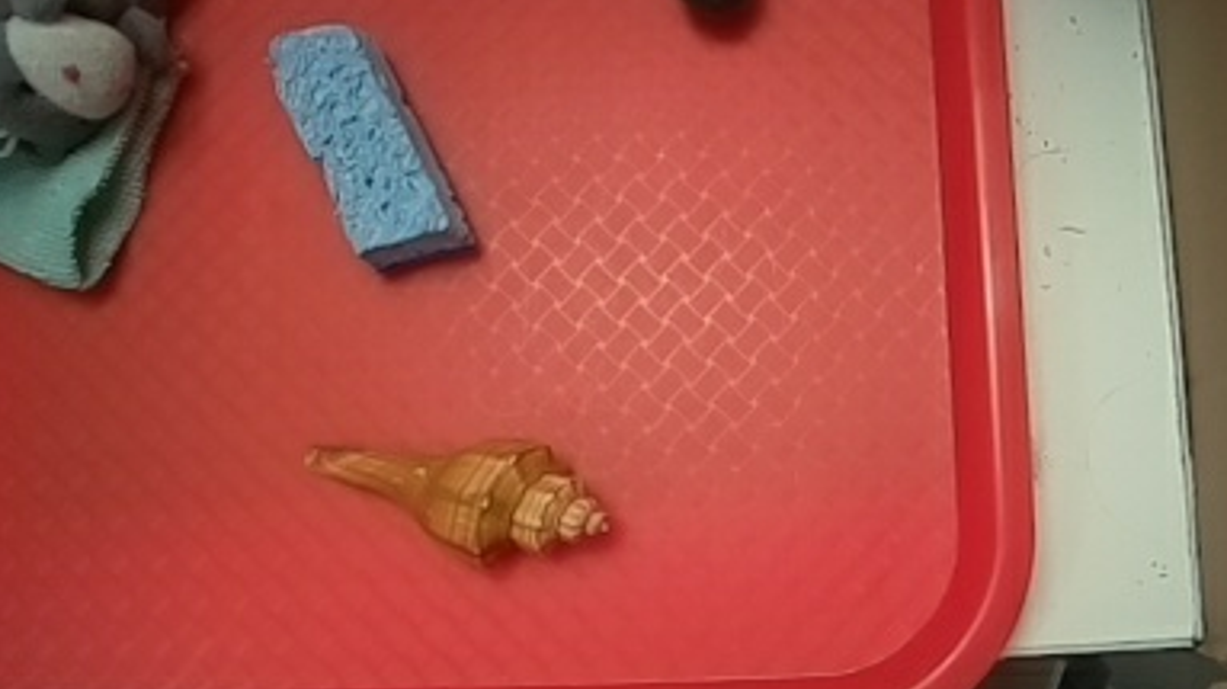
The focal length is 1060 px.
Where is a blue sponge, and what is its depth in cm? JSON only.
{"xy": [370, 142], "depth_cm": 26.9}
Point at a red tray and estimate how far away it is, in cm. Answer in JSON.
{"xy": [744, 613], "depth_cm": 27.7}
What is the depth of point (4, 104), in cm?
25.3
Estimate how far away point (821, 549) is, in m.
0.278
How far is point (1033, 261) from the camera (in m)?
0.286
